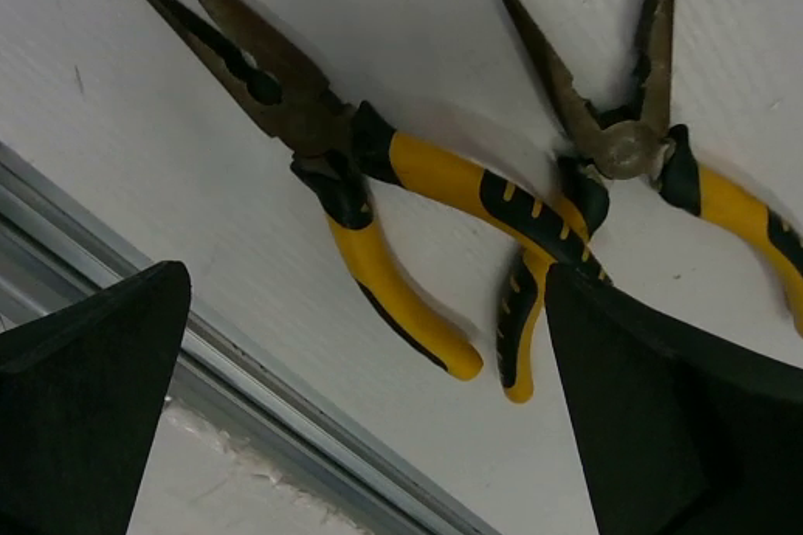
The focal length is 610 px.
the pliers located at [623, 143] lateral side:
right
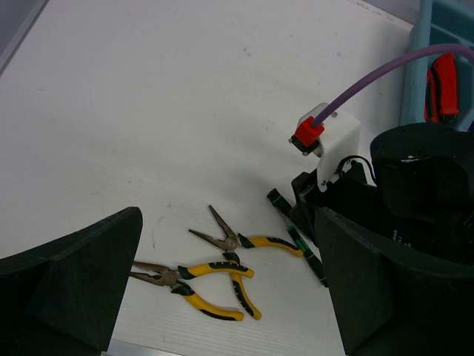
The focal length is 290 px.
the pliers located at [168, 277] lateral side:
left
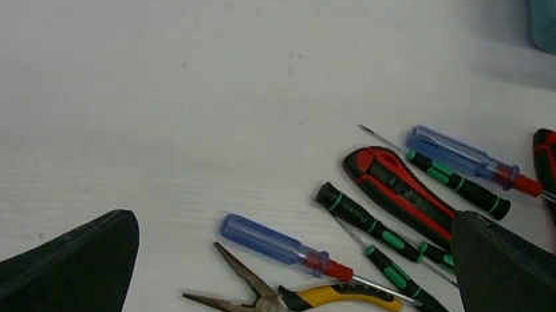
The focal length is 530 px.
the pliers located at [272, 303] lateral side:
left
